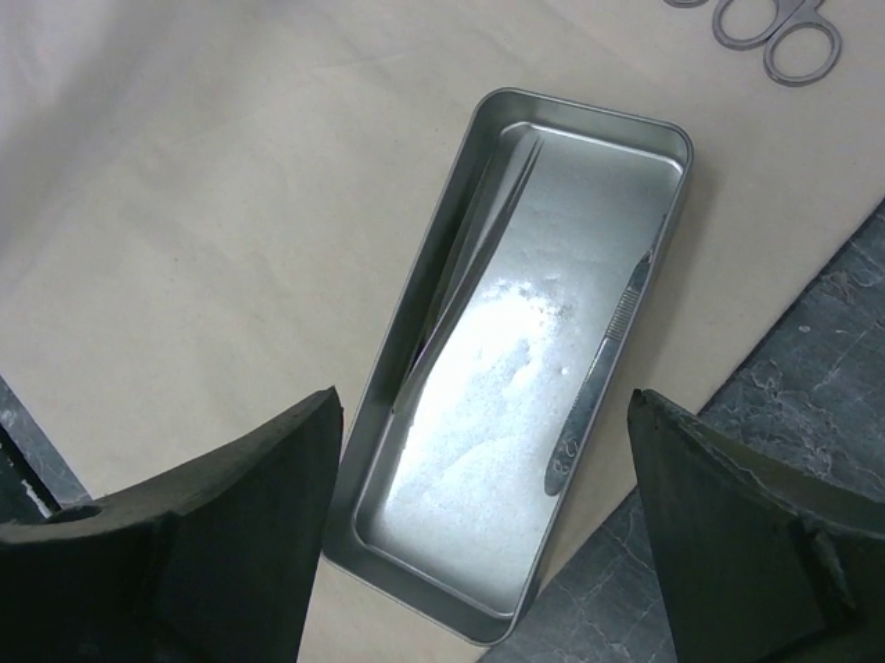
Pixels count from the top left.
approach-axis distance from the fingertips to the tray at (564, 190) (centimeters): 12
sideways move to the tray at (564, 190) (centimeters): right: 3
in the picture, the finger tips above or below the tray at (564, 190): below
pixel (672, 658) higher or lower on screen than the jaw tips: lower
